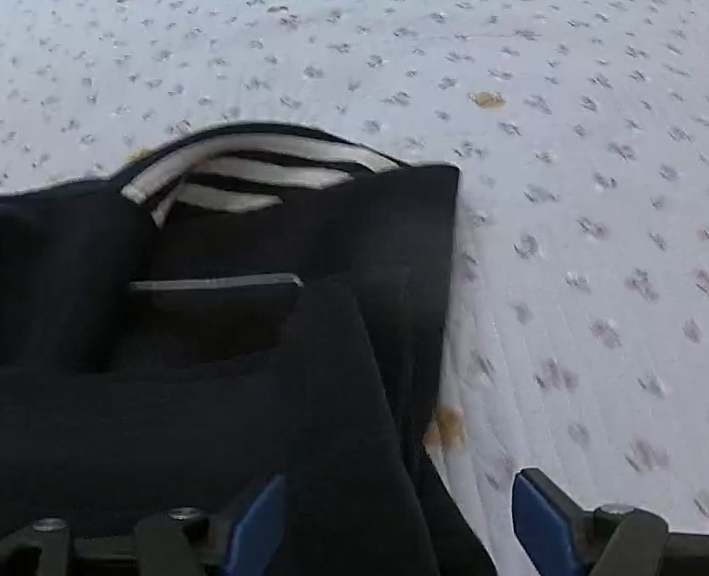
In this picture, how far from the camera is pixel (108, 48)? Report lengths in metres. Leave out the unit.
0.537

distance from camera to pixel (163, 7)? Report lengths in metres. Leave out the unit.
0.584

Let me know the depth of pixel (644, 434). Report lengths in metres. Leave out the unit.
0.251

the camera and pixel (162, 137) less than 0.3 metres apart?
No

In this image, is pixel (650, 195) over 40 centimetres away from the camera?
No

